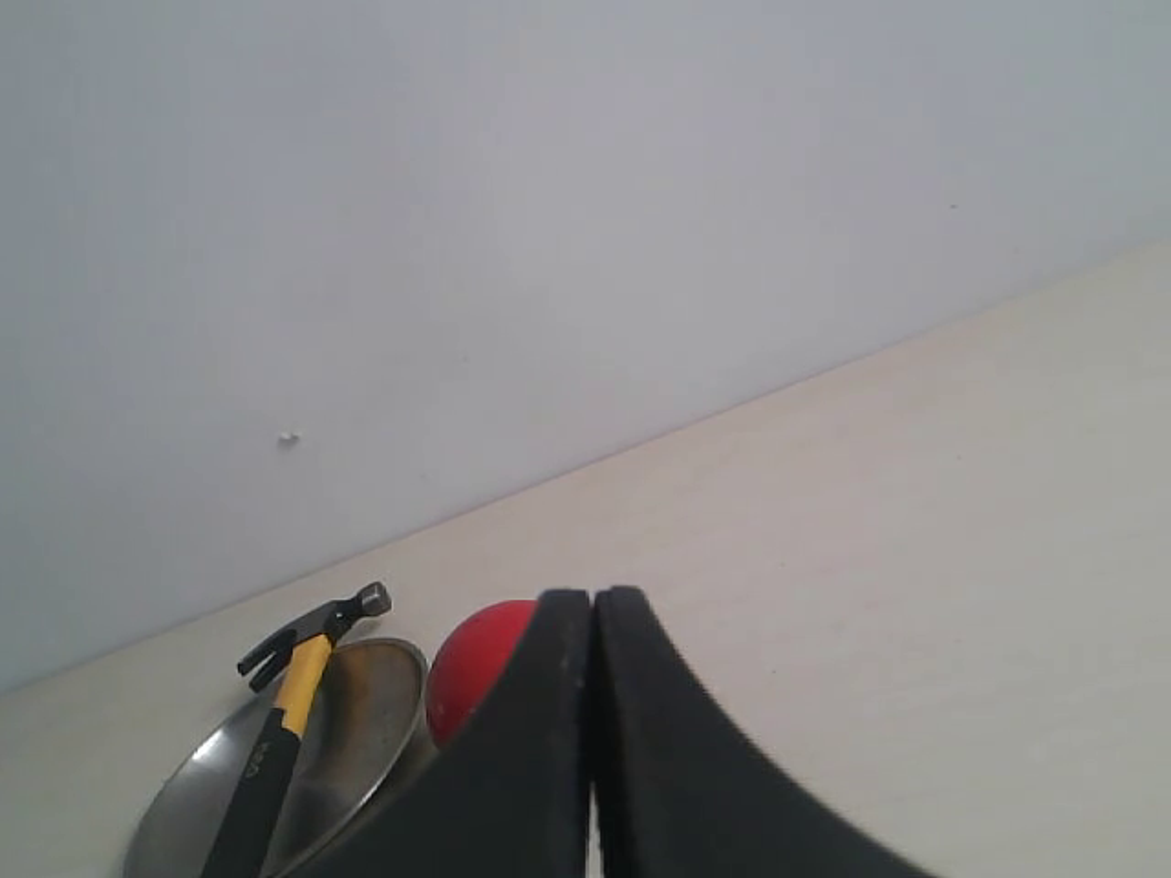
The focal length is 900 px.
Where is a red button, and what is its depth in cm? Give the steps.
Position in the image: (478, 668)
Edges: (429, 723), (511, 600)
Span in pixels = sqrt((511 - 429)**2 + (723 - 600)**2) = 148 px
True span ~ 7.2 cm
Depth = focal length * true span / span in pixels = 900 * 7.2 / 148 = 43.8 cm
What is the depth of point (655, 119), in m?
0.602
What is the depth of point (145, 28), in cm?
61.0
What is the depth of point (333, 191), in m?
0.653
